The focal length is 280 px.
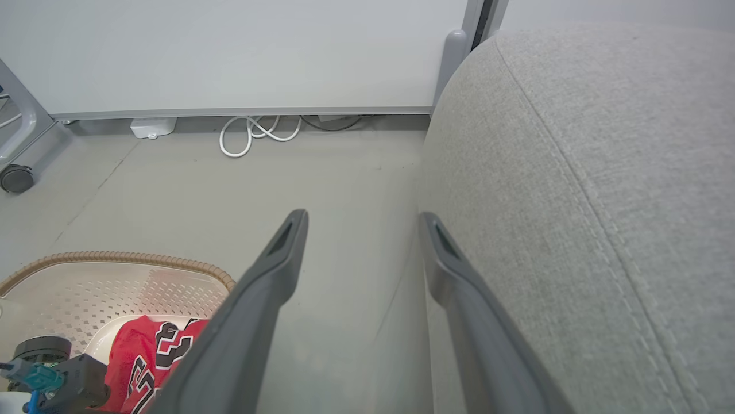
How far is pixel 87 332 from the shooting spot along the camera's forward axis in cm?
37.3

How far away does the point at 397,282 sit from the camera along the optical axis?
18.37 inches

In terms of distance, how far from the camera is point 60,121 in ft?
2.281

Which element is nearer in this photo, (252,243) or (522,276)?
(522,276)

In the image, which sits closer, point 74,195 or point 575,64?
point 575,64

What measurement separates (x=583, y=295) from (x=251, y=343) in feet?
0.432

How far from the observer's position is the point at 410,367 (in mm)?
387

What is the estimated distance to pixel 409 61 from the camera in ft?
1.869

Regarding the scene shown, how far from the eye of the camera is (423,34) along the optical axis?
0.530 meters

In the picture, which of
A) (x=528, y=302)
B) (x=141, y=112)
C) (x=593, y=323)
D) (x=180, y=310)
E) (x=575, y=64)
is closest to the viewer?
(x=593, y=323)

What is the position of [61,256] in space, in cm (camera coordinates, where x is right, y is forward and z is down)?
(-34.9, 30.7, 6.0)

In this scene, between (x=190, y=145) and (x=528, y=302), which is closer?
(x=528, y=302)

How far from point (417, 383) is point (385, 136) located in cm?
53.0

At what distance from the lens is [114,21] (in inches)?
19.49

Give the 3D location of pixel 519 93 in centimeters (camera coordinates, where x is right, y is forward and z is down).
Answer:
(11.4, 20.4, -8.2)

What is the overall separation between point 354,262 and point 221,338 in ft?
1.425

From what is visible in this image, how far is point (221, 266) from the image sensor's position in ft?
1.577

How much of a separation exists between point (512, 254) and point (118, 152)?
34.01 inches

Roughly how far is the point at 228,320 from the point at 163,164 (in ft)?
2.403

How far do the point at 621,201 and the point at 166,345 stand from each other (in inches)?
16.95

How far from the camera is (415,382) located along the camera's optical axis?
37.5 cm

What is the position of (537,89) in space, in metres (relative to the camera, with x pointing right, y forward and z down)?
(0.123, 0.196, -0.082)

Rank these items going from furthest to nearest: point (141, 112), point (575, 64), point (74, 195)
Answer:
point (141, 112)
point (74, 195)
point (575, 64)
